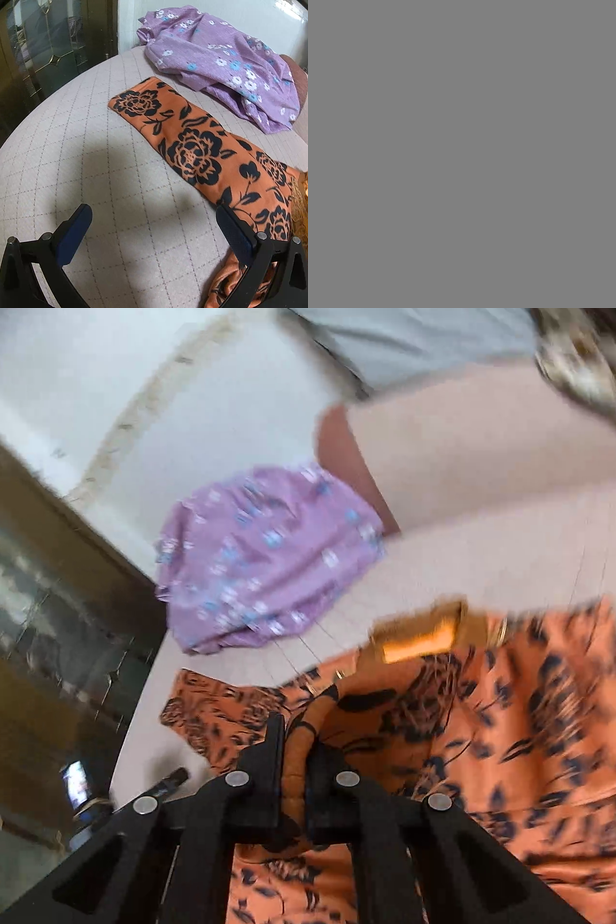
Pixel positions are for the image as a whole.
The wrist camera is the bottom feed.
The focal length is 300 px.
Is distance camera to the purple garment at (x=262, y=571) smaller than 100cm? Yes.
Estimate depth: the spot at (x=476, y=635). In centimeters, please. 27.5cm.
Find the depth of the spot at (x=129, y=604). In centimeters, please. 100.2cm.
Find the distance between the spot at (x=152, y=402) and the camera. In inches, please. 24.2in.
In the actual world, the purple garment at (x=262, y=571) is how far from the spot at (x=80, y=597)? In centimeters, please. 81.6cm.
